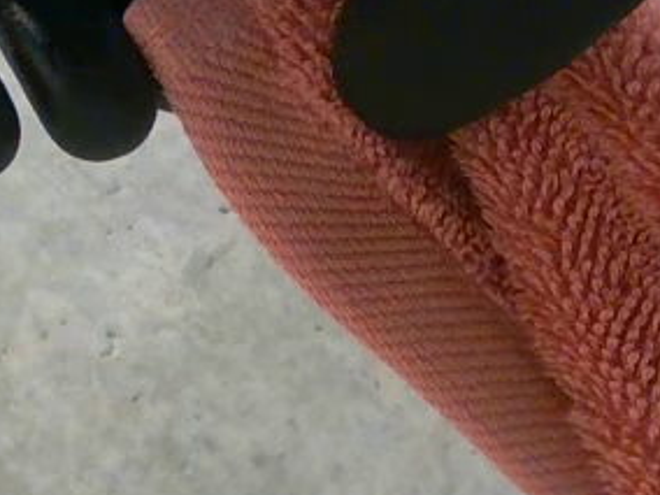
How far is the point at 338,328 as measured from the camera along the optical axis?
905mm

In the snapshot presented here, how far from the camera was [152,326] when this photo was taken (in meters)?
0.836

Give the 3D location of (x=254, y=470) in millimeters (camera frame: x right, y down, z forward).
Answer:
(-67, 192, 807)

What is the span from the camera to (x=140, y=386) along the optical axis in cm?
80.5

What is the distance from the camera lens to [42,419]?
0.760 metres

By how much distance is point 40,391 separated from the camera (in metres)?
0.770

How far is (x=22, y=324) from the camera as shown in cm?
79.2

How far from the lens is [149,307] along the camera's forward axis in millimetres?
844

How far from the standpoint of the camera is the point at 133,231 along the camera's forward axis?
875 mm

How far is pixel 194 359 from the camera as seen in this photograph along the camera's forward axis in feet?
2.745
